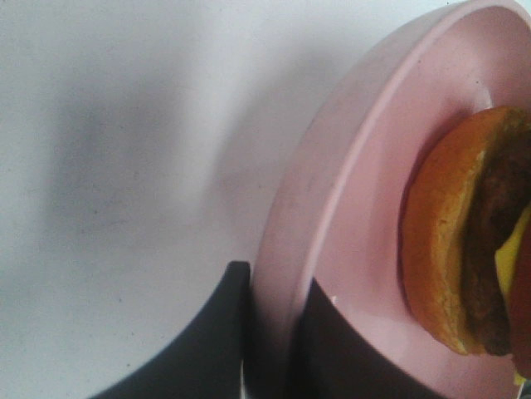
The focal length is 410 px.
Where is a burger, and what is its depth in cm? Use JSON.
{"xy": [465, 241], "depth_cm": 13.9}
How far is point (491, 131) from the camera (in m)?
0.14
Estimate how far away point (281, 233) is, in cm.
8.9
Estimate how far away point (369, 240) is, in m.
0.14
